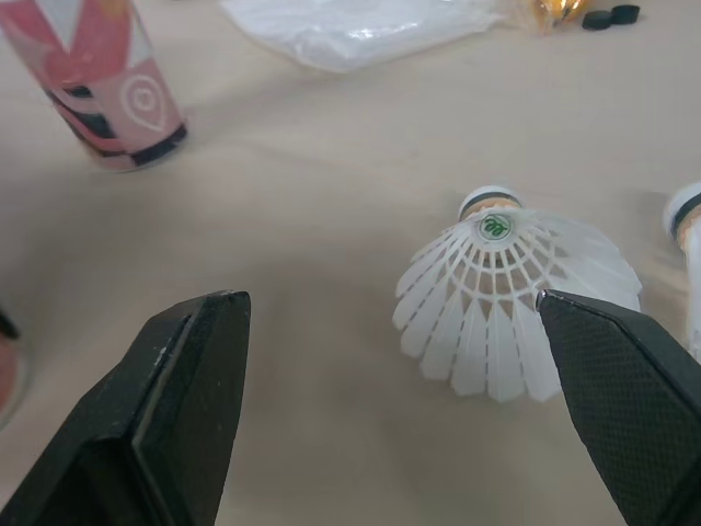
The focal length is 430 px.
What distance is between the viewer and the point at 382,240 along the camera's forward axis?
0.607 ft

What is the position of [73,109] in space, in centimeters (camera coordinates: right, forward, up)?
(-15.5, 23.8, 8.6)

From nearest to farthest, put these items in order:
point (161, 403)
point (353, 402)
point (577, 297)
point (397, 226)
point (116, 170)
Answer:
point (161, 403)
point (577, 297)
point (353, 402)
point (397, 226)
point (116, 170)

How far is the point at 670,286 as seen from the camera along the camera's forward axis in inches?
6.02

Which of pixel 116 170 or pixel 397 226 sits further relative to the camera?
pixel 116 170

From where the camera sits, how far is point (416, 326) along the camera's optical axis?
0.149 m

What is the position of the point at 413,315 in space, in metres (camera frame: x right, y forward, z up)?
(0.022, 0.153, -0.019)

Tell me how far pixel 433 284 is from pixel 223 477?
0.321 feet

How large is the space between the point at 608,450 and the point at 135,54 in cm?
28.0

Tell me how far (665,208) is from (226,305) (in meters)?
0.183

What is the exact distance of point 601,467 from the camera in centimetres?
7.5

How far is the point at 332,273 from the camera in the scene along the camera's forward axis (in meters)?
0.172

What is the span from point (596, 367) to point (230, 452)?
2.72 inches

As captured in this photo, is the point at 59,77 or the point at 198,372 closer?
the point at 198,372

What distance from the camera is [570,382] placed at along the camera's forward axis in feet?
0.286

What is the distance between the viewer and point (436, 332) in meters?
0.141

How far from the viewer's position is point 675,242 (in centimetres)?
16.6

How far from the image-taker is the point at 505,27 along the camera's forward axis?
1.096ft

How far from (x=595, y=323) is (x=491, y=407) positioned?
0.054m

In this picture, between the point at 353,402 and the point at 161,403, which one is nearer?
the point at 161,403

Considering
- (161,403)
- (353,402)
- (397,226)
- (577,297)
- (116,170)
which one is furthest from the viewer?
(116,170)

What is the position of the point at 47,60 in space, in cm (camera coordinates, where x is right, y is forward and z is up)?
(-15.6, 21.8, 10.4)

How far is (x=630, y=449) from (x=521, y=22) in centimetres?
36.1
